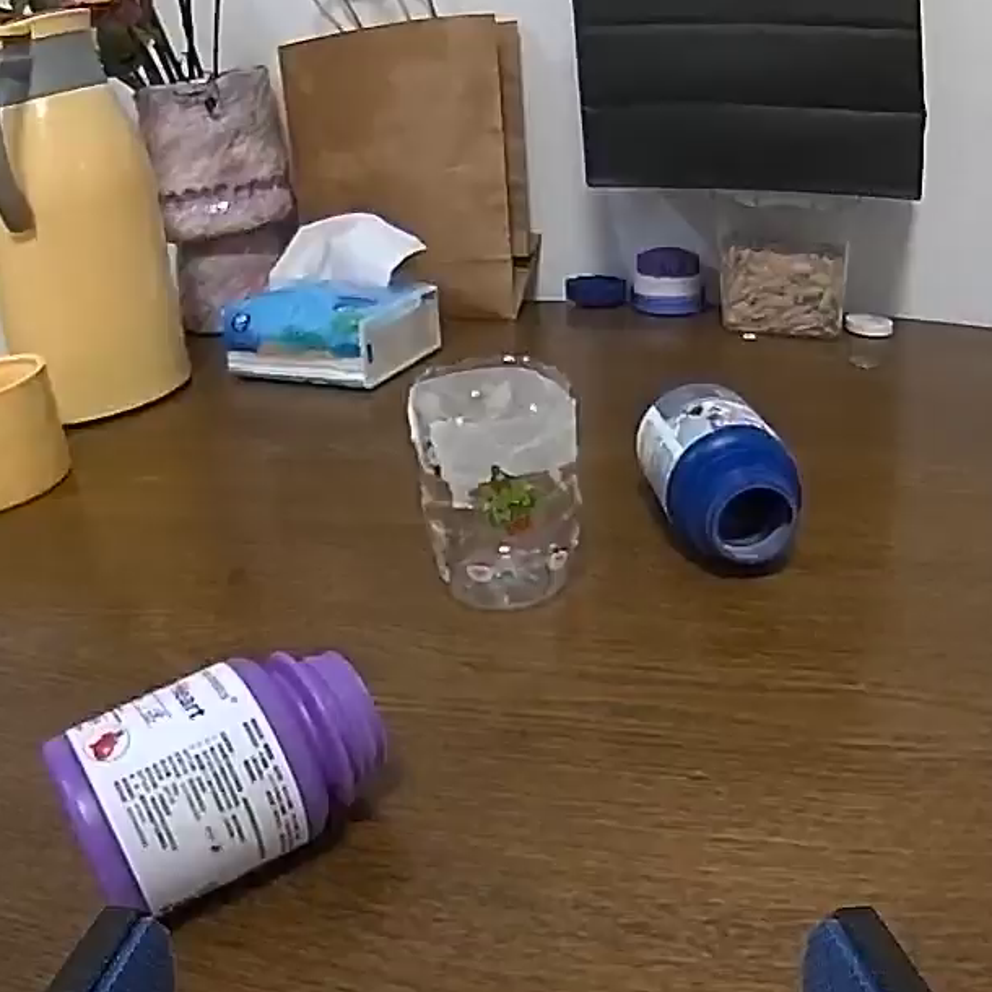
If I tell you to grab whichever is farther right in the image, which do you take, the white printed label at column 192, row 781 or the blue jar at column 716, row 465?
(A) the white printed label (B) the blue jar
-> (B) the blue jar
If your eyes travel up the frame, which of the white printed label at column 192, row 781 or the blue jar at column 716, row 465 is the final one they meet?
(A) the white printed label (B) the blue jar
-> (B) the blue jar
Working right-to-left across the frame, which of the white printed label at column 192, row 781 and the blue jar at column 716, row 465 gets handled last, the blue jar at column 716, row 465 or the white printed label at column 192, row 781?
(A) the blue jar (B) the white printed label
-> (B) the white printed label
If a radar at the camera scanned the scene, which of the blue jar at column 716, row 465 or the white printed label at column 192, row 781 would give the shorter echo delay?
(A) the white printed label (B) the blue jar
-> (A) the white printed label
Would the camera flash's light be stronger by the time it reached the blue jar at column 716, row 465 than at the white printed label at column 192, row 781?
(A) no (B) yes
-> (A) no
